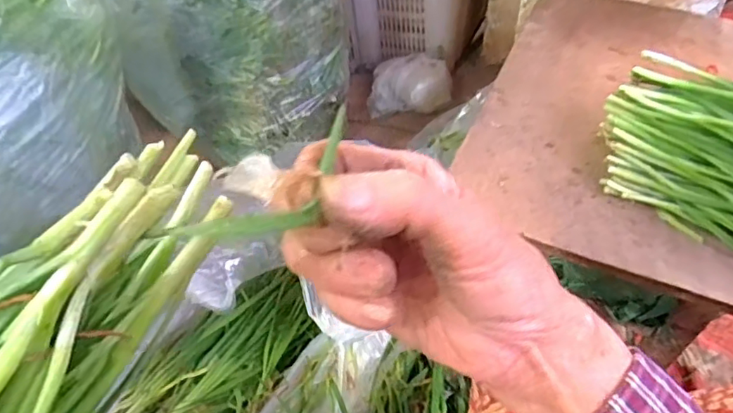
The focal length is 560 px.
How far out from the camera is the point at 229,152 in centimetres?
107.1

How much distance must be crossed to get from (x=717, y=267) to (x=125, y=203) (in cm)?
49.8

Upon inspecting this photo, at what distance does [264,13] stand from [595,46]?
484 millimetres

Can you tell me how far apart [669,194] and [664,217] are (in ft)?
0.08

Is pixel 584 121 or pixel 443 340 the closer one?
pixel 443 340

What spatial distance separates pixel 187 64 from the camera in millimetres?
983

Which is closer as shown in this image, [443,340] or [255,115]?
[443,340]

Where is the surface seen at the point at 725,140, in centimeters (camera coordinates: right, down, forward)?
(31.3, -5.8, 48.9)

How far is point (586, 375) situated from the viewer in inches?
8.39

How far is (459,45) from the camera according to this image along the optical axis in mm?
1366

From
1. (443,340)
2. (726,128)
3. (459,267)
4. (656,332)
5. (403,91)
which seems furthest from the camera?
(403,91)

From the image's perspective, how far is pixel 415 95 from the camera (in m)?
1.22

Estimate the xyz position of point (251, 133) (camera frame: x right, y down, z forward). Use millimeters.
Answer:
(-209, -133, 1030)

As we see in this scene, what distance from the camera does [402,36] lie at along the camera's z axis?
1307 millimetres

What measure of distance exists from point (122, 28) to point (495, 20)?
0.81 metres

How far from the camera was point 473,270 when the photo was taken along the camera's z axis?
0.602ft

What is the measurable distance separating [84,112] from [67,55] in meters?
0.08

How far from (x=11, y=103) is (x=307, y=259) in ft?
1.98

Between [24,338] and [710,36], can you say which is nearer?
[24,338]

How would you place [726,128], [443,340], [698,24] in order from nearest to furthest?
[443,340] < [726,128] < [698,24]

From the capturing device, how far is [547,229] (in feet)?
1.74

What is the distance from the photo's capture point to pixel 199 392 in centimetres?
76.4

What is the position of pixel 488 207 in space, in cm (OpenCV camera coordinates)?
(3.9, 0.0, 18.1)
